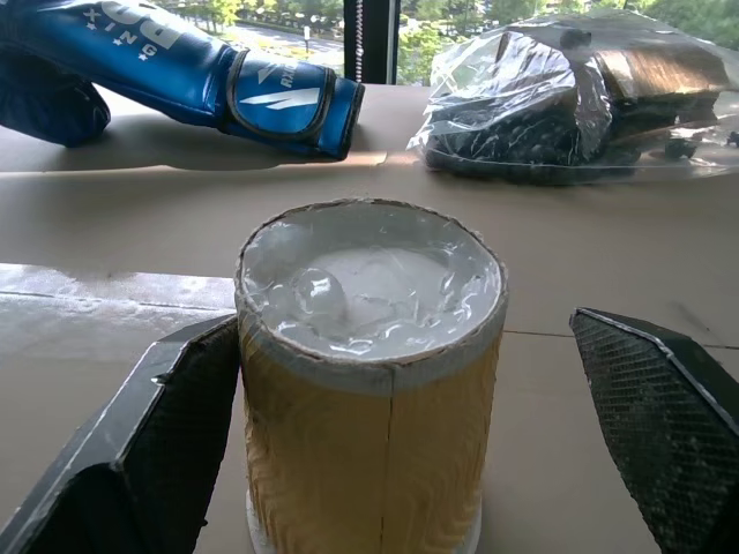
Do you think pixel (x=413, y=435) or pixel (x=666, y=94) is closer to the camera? pixel (x=413, y=435)
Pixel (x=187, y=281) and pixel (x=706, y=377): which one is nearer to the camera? pixel (x=706, y=377)
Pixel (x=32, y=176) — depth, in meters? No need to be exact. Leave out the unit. 0.29
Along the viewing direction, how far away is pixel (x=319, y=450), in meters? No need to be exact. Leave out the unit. 0.08
